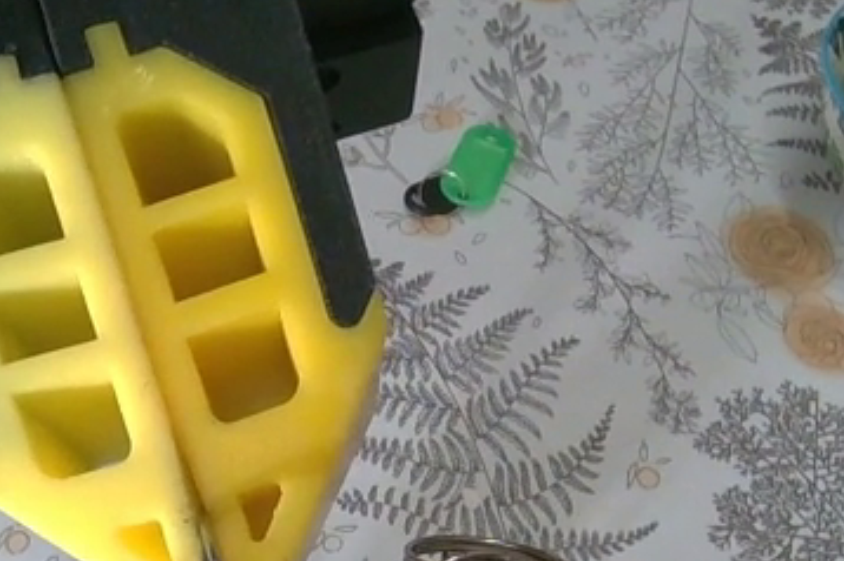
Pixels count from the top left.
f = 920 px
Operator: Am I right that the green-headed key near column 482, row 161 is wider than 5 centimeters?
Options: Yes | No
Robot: No
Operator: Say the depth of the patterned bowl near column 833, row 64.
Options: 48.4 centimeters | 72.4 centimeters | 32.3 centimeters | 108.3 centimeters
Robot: 32.3 centimeters
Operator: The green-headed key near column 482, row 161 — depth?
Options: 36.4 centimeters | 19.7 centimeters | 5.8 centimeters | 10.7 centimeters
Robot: 36.4 centimeters
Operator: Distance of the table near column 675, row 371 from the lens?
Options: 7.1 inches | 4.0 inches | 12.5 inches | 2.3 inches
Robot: 12.5 inches
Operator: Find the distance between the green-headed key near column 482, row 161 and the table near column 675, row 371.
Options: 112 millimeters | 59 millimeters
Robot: 112 millimeters
